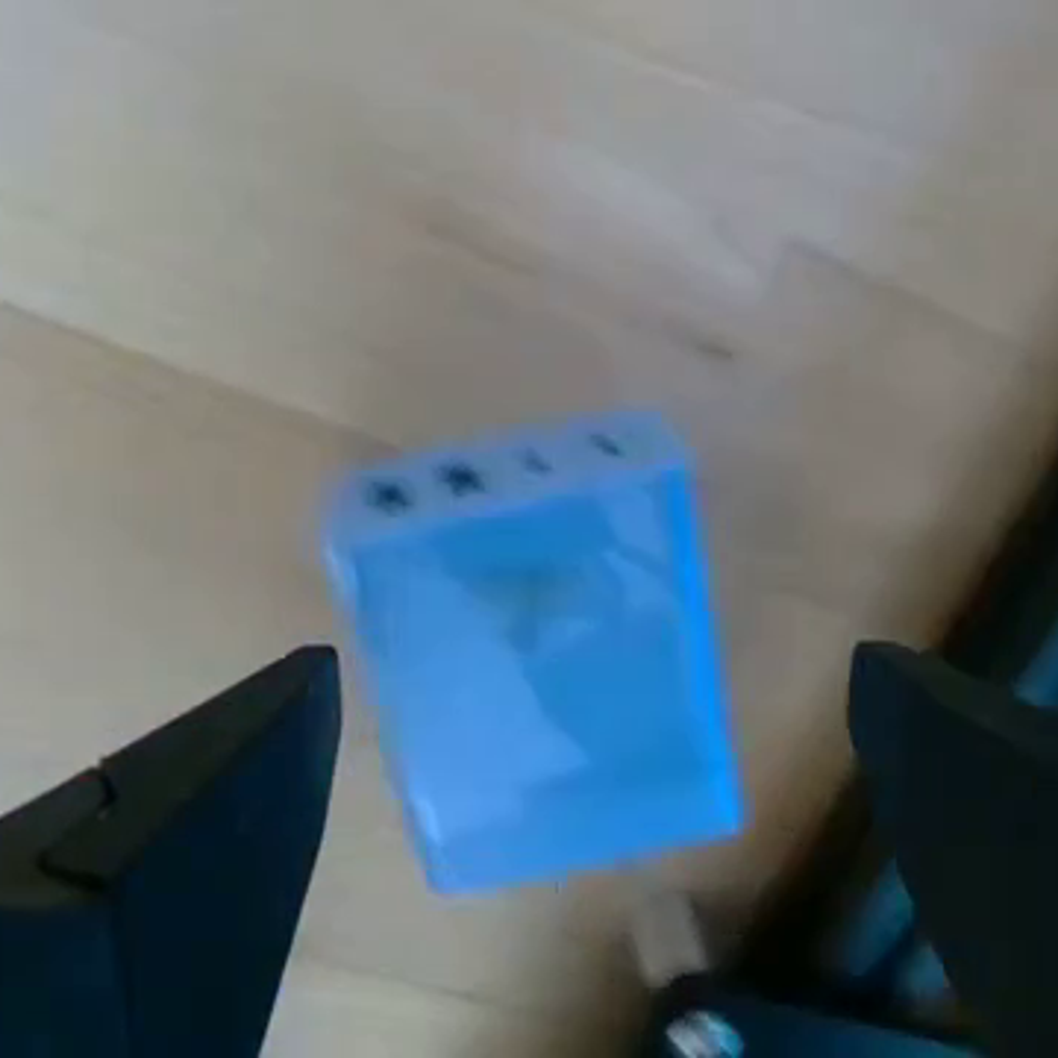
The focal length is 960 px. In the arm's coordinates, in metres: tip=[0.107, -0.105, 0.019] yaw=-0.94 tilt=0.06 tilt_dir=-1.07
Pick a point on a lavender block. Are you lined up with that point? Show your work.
Lavender block: pixel (536, 662)
Where the gripper would land: (593, 631)
Gap right in the picture ~ -0.007 m
Gap up in the picture ~ -0.003 m
Picture right, in the arm's axes = (cos(yaw), sin(yaw)) = (cos(-0.94), sin(-0.94)) = (0.590, -0.808)
Picture up, in the arm's axes = (-sin(yaw), cos(yaw)) = (0.808, 0.590)
Move = gap right * picture right + gap up * picture up = -0.007 * (0.590, -0.808) + (-0.003) * (0.808, 0.590) = (-0.007, 0.004) m
Target = tip + move = (0.107, -0.105) + (-0.007, 0.004) = (0.100, -0.101) m
Distance to move = sqrt((-0.007)**2 + 0.004**2) = 0.008 m
Lined up (within 0.02 m)? 0.008 < 0.02, so yes
